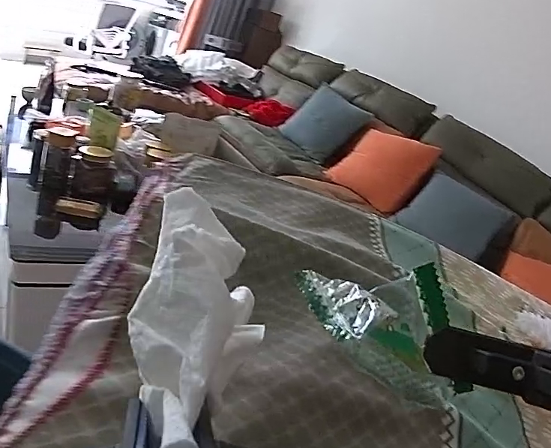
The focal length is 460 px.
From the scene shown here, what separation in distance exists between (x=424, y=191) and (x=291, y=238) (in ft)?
5.182

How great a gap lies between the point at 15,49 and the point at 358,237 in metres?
4.451

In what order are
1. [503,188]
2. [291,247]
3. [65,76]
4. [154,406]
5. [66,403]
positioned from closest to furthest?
[154,406]
[66,403]
[291,247]
[503,188]
[65,76]

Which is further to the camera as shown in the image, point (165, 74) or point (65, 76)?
point (165, 74)

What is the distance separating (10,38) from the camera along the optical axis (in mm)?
3650

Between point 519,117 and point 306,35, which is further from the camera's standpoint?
point 306,35

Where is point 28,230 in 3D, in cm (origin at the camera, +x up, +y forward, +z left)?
(-0.1, 87.5, 51.4)

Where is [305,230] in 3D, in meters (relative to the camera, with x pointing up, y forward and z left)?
(-0.005, 0.403, -0.026)

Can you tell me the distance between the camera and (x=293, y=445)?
0.187 m

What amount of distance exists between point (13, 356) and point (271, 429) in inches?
6.46

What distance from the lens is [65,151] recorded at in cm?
98.4

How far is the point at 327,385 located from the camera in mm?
225

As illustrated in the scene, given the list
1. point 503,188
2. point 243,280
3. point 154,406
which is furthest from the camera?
point 503,188

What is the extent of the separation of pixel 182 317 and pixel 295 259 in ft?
0.719

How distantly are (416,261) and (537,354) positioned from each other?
31.8cm

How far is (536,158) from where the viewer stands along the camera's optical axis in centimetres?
180.5

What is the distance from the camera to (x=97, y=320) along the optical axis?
0.670 feet

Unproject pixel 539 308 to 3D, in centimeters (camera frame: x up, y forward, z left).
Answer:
(-9.4, 53.7, -35.8)

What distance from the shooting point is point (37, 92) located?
56.59 inches

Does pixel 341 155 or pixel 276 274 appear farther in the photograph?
pixel 341 155

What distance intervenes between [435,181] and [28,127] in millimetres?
1502

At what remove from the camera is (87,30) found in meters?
3.570

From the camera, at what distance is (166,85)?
2.495 m
